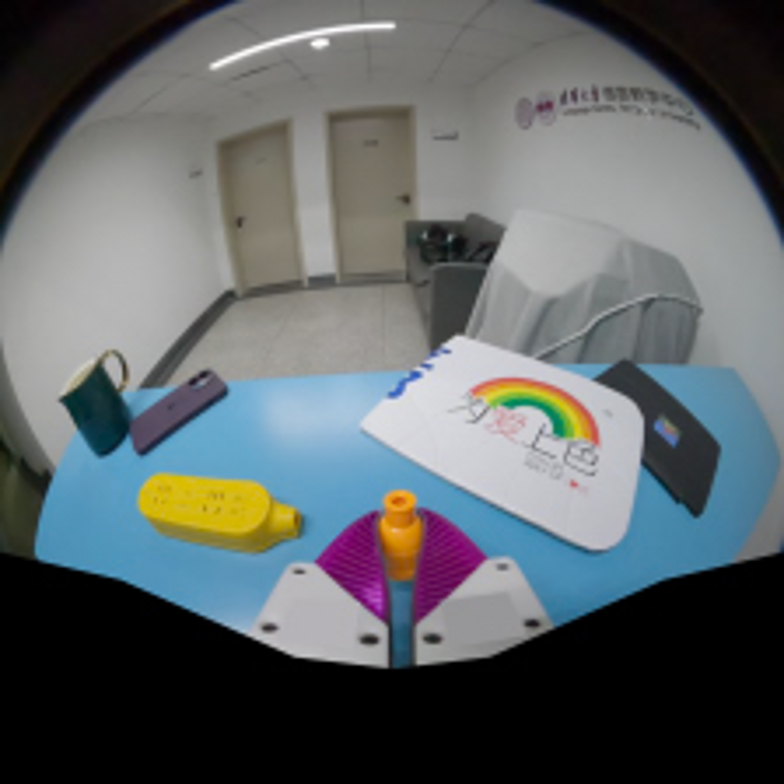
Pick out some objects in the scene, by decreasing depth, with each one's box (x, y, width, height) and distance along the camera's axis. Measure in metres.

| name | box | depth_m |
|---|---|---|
| beige door | [220, 126, 81, 164] | 2.916 |
| beige door | [329, 108, 84, 165] | 2.536 |
| black bag | [466, 242, 31, 24] | 1.888 |
| gray sofa | [402, 214, 102, 136] | 1.535 |
| gray cloth cover | [466, 210, 234, 154] | 0.620 |
| purple smartphone | [130, 371, 98, 84] | 0.368 |
| white rainbow drawing board | [360, 336, 284, 214] | 0.268 |
| yellow bottle | [136, 472, 165, 81] | 0.207 |

